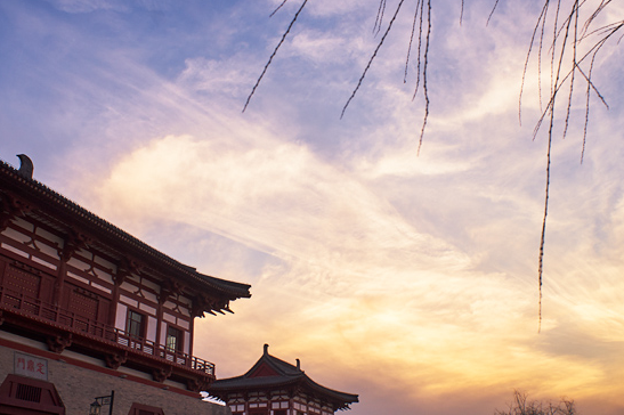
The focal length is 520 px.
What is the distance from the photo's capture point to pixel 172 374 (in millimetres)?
20647

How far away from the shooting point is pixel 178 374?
2088 cm

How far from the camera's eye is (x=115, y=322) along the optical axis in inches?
725

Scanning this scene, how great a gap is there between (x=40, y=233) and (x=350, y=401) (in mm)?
29714

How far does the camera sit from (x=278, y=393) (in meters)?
34.7

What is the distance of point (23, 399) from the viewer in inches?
564

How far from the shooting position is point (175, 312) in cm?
2163

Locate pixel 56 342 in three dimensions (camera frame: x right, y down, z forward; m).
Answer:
(-7.80, 4.17, 15.61)

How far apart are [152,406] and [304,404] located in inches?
709

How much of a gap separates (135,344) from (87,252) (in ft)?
12.4

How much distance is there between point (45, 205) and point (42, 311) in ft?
10.4

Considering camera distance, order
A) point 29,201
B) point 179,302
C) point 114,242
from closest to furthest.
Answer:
point 29,201 < point 114,242 < point 179,302

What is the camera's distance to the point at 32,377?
14.8 m

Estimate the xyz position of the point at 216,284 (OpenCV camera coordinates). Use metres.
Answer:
(-4.24, 3.48, 22.82)

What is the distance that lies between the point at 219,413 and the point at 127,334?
7254 millimetres

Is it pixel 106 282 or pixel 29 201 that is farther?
pixel 106 282

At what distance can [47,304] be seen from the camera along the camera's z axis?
1551 centimetres

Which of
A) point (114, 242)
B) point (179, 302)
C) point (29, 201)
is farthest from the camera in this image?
point (179, 302)

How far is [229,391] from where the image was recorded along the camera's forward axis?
35847 millimetres

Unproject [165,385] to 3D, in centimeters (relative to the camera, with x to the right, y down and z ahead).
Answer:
(-582, 716, 2021)

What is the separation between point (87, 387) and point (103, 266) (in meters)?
4.26

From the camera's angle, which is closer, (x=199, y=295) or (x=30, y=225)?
(x=30, y=225)
